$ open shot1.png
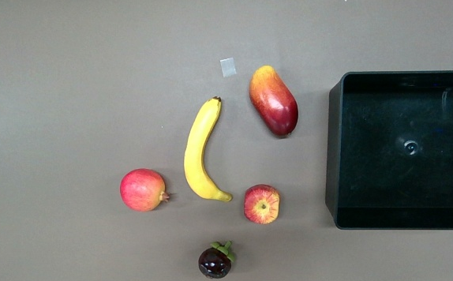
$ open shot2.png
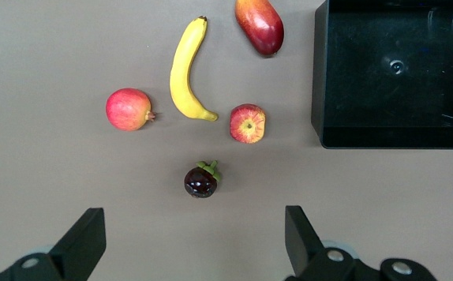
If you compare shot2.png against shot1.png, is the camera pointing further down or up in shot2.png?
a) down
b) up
a) down
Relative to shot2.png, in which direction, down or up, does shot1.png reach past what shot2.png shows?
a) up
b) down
a) up
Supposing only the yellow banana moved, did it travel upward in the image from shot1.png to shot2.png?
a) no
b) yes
b) yes
